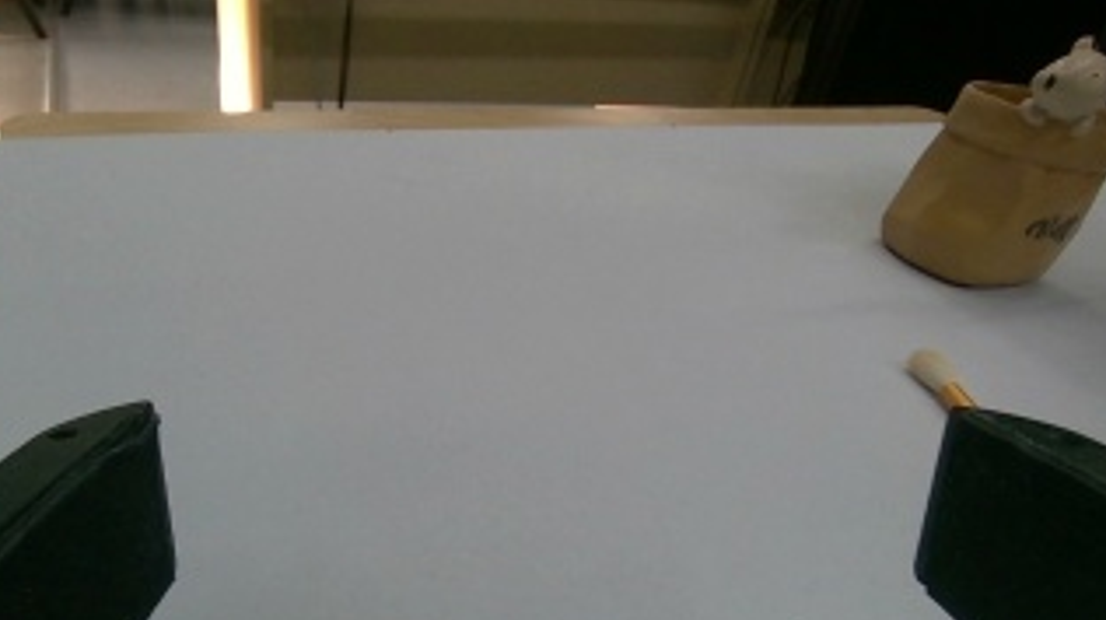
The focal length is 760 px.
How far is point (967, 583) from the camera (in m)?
0.086
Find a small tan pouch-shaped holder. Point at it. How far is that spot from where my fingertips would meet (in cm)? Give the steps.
Where the fingertips would meet: pixel (532, 430), depth ≈ 11.2 cm
Small tan pouch-shaped holder: pixel (988, 208), depth ≈ 33.7 cm
Forward = object depth − fingertip depth = 33.7 − 11.2 = 22.5 cm
Right of the fingertips ≈ 22.4 cm
Down from the fingertips ≈ -9.5 cm
Straight-line distance = √(forward² + right² + down²) = √(22.5² + 22.4² + (-9.5)²) = 33.1 cm
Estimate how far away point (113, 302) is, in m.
0.261
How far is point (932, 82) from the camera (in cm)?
138.3
